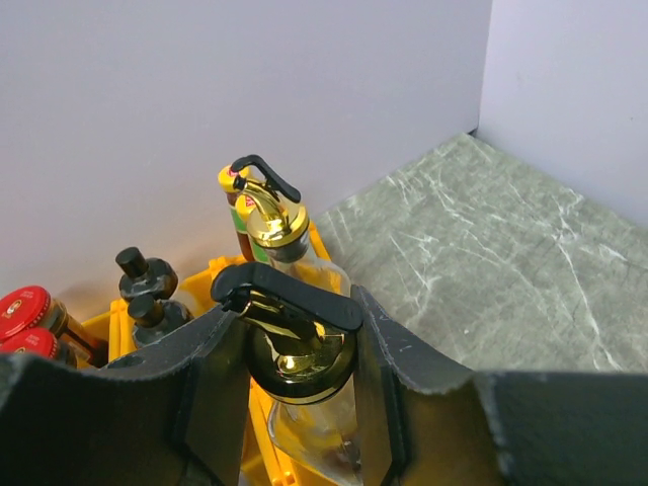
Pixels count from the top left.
Prompt: Tell me how far into the scene point (159,190) sits, measured from the camera.
A. 276 millimeters
B. 456 millimeters
Response: B

Prompt: Is point (15,345) nearer to the camera than point (480,151), or the other way round?
A. point (15,345)
B. point (480,151)
Response: A

Prompt: In this image, which is closer: point (469,272) or point (401,356)?
A. point (401,356)
B. point (469,272)
Response: A

Prompt: What's the depth to point (418,289)?
A. 1626 millimeters
B. 888 millimeters
C. 2978 millimeters
D. 485 millimeters
Response: D

